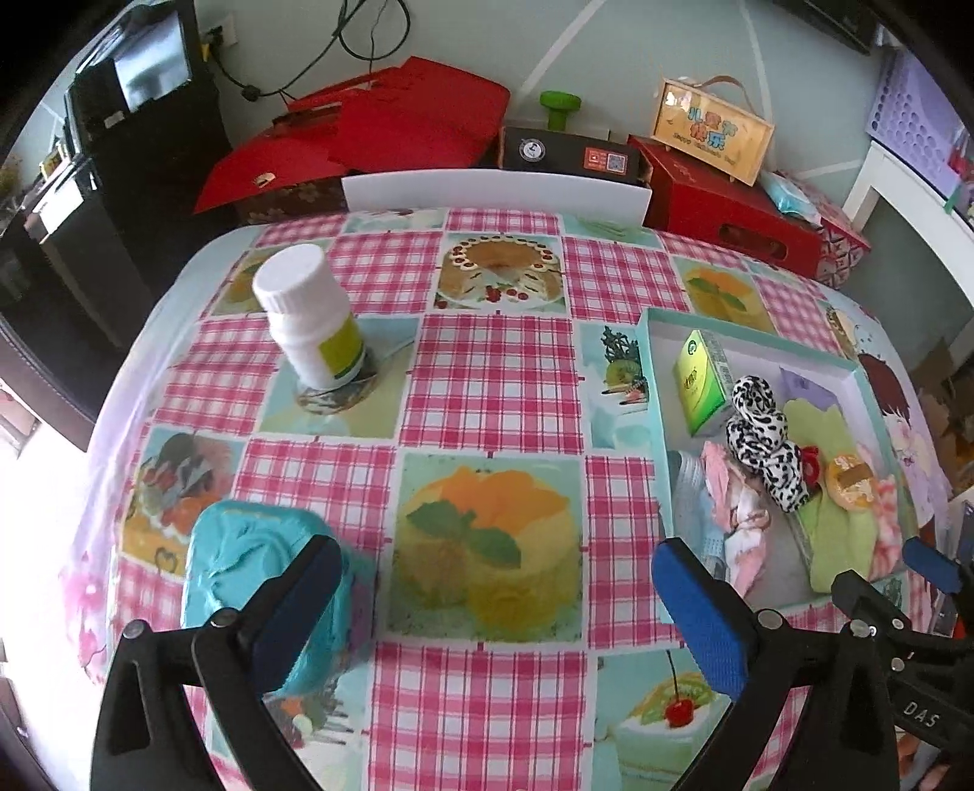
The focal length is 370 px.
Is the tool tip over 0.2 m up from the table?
No
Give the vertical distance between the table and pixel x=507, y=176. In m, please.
~0.025 m
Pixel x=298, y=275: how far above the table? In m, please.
~0.097 m
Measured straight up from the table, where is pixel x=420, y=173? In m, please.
~0.029 m
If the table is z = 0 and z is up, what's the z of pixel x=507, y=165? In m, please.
~0.041 m
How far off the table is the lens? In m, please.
~0.215 m
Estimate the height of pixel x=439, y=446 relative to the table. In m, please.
~0.000 m
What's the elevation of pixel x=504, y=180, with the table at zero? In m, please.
~0.019 m
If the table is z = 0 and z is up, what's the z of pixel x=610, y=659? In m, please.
~0.000 m
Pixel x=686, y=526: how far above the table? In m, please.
~0.019 m
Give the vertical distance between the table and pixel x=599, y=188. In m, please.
~0.022 m
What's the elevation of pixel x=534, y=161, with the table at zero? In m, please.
~0.046 m
